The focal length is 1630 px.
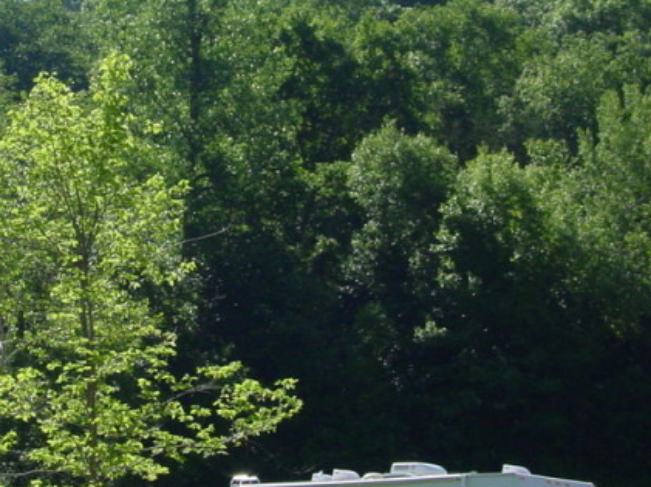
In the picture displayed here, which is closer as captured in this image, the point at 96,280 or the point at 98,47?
the point at 96,280

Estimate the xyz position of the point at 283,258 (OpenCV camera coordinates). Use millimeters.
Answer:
(-1441, 523, 56030)

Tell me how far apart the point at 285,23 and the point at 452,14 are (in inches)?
519

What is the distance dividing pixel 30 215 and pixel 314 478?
18000mm

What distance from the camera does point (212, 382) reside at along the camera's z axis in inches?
641

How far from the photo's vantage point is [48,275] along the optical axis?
16.4 meters

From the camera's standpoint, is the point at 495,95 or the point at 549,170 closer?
the point at 549,170

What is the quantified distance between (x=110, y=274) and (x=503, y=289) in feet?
136

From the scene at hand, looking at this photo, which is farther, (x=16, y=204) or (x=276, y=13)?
(x=276, y=13)

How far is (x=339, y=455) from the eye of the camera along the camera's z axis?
53.9 meters

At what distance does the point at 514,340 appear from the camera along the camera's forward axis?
184ft

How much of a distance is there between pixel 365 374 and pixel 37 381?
39.7 metres

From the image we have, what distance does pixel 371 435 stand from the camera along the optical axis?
5429cm

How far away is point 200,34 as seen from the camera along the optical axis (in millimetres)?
55679

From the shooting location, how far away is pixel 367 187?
190 ft

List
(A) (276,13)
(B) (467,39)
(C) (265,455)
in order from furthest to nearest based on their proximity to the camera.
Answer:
(B) (467,39), (A) (276,13), (C) (265,455)

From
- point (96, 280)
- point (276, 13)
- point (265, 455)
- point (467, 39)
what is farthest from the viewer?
point (467, 39)

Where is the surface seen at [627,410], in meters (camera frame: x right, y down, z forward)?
(10.12, 5.58, 56.18)

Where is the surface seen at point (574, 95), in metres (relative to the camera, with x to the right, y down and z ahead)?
(11.12, -6.66, 73.38)

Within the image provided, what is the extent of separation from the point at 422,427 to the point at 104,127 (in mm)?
40561

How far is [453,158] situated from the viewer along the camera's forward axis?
194 feet

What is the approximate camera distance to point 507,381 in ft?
179

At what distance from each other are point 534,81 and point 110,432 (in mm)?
61496
